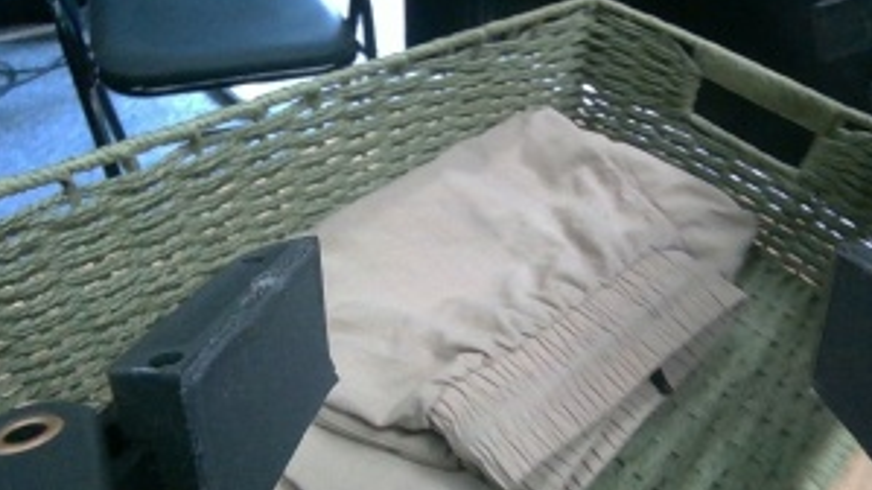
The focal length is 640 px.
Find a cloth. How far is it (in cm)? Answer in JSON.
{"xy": [532, 263], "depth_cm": 34.2}
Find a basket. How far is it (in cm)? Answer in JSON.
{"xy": [33, 290], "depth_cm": 23.9}
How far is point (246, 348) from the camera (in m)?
0.07
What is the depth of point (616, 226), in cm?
36.1
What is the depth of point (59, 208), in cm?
23.3
